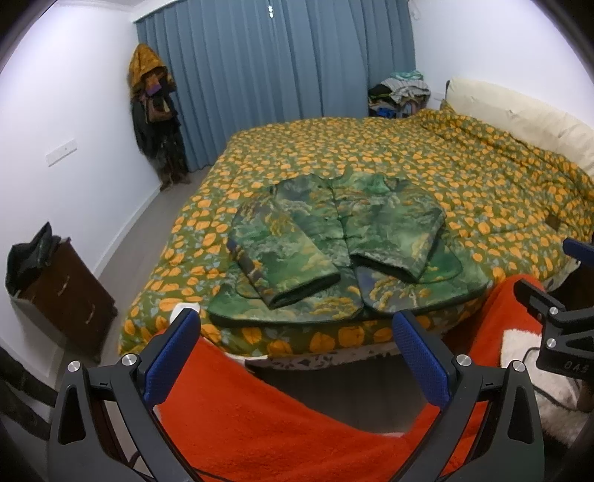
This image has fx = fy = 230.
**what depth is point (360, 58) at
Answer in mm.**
1827 mm, roughly.

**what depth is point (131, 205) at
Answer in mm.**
1875 mm, roughly.

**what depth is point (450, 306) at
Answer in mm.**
355 mm, roughly.

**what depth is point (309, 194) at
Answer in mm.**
715 mm, roughly.

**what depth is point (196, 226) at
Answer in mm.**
703 mm, roughly.

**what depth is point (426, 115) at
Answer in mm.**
1399 mm, roughly.

